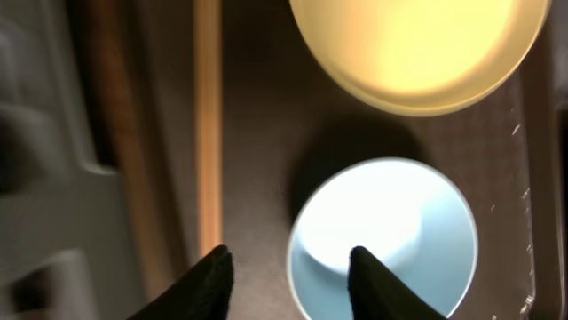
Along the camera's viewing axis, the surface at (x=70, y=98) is 16.6 cm out.
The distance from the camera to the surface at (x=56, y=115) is 15.0 cm.
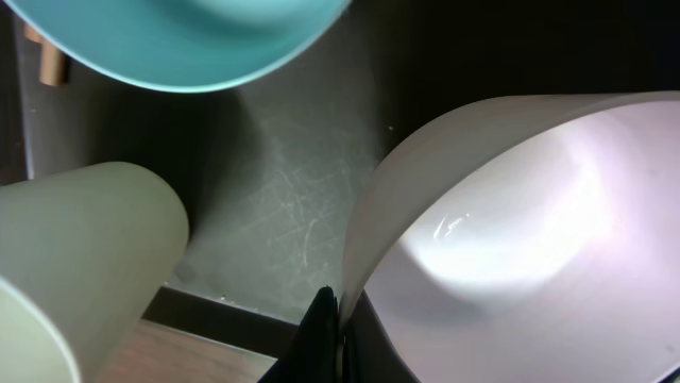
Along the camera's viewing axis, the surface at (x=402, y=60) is 13.4 cm out.
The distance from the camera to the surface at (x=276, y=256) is 17.1 cm.
